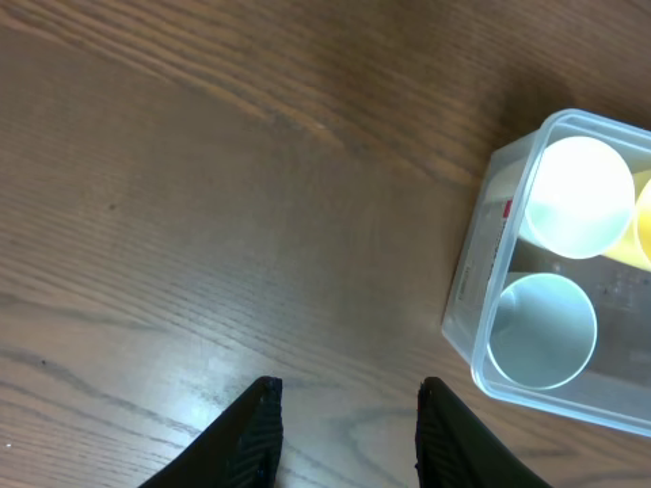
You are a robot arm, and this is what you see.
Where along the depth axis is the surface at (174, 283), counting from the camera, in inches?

Depth: 13.7 in.

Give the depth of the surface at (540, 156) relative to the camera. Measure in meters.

I'd estimate 0.261 m.

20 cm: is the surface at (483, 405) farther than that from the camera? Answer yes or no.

Yes.

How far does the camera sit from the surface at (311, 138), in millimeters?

Depth: 347 mm.

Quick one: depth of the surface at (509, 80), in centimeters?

Estimated at 35.5 cm.

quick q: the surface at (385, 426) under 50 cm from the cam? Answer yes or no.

Yes.

